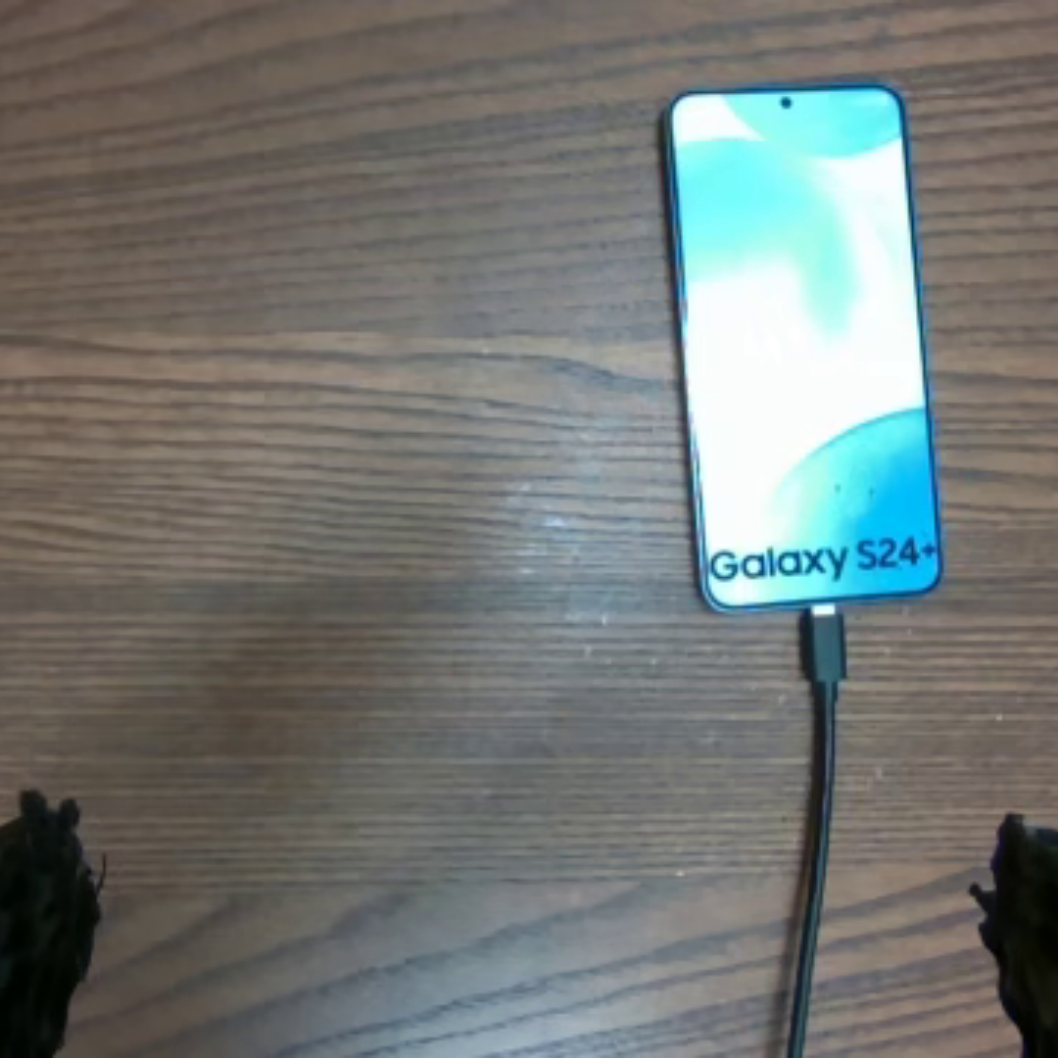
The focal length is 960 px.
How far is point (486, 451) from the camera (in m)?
0.29
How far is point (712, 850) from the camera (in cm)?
29.1
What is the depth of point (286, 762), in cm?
28.1
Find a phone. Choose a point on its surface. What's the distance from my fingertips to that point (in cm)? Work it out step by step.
Where the fingertips would meet: pixel (538, 868), depth ≈ 9.5 cm
Phone: pixel (786, 157), depth ≈ 28.9 cm
Forward = object depth − fingertip depth = 28.9 − 9.5 = 19.4 cm
Right of the fingertips ≈ 7.3 cm
Down from the fingertips ≈ -14.7 cm
Total distance = √(forward² + right² + down²) = √(19.4² + 7.3² + (-14.7)²) = 25.4 cm
